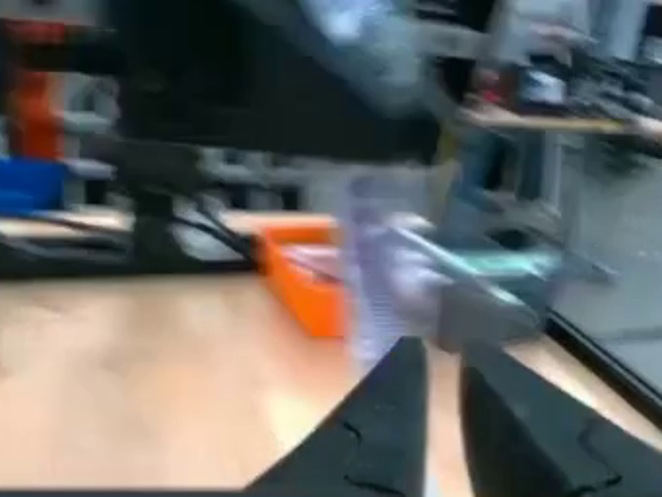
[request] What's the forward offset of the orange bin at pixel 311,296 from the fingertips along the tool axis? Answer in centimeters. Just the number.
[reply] 40.1
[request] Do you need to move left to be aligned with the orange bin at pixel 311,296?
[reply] Yes
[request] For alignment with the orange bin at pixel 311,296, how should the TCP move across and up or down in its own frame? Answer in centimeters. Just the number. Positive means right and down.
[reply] -6.9, 17.0
